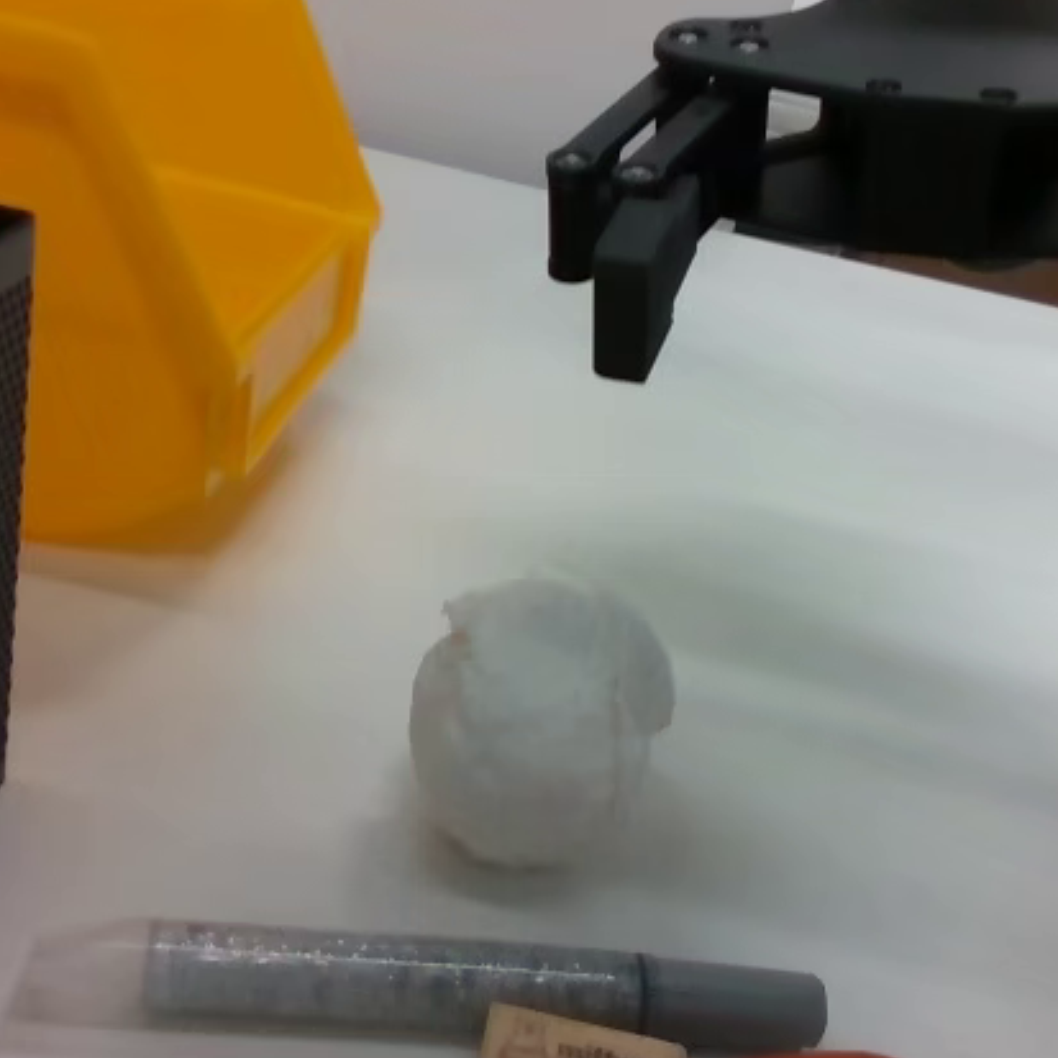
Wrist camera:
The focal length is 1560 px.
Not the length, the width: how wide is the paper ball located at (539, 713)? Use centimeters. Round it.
about 5 cm

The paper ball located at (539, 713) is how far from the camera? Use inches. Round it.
about 11 in

